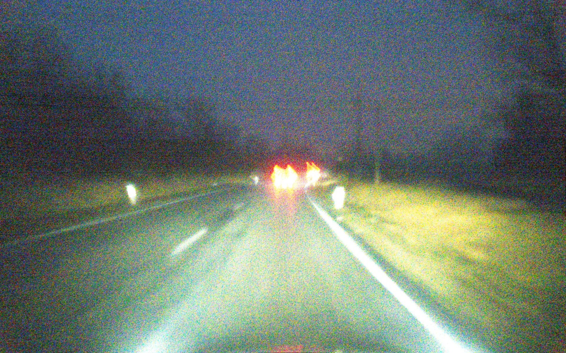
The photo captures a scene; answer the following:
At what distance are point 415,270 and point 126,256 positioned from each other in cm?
504

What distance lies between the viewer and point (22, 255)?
8.85 meters

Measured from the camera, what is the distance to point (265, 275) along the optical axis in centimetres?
738

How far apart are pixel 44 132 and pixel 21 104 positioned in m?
3.56

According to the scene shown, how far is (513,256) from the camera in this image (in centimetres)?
905

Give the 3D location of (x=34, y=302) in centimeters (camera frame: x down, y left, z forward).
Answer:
(146, 302, 567)

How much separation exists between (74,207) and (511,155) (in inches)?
1029

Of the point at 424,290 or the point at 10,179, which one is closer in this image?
the point at 424,290

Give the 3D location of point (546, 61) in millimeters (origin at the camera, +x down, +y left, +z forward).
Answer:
(-5148, -12383, 22760)

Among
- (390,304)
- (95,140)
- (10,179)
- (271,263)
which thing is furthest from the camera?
(95,140)

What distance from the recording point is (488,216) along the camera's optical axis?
11.8m

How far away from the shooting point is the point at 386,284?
7.05m

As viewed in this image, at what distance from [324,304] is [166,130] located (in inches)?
1697

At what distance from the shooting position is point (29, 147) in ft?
68.5

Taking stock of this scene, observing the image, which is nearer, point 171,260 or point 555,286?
point 555,286

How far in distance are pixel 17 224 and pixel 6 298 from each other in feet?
36.9

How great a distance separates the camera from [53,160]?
965 inches

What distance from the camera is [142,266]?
7763 mm

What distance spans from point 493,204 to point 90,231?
38.3ft

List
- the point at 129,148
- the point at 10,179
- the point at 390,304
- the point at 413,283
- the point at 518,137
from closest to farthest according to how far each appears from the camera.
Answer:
the point at 390,304, the point at 413,283, the point at 10,179, the point at 518,137, the point at 129,148

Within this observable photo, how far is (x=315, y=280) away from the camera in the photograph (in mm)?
6906

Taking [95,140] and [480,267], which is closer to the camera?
[480,267]

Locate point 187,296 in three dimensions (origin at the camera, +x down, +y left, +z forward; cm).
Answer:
(150, 128, 609)
